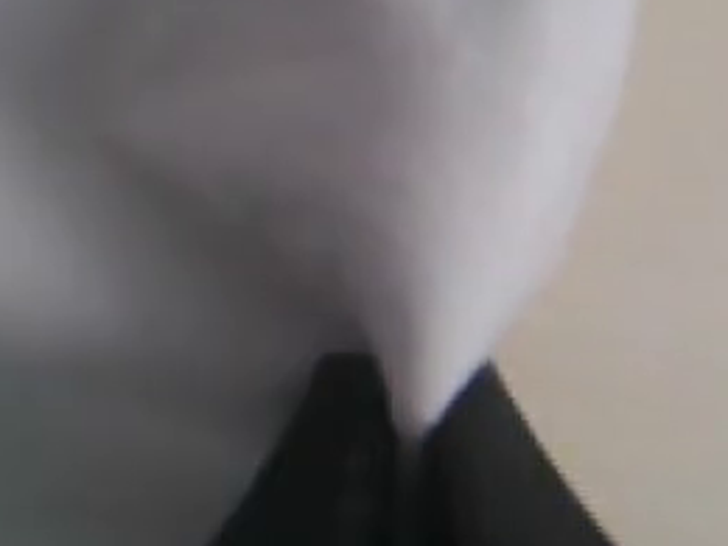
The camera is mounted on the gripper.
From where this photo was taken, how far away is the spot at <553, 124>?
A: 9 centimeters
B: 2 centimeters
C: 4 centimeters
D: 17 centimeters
D
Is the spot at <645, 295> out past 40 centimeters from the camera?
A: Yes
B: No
B
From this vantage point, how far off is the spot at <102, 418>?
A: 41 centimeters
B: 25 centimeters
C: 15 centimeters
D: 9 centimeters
C
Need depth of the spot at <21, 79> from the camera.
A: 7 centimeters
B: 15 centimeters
B
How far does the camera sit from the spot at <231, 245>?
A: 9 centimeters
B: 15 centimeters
B
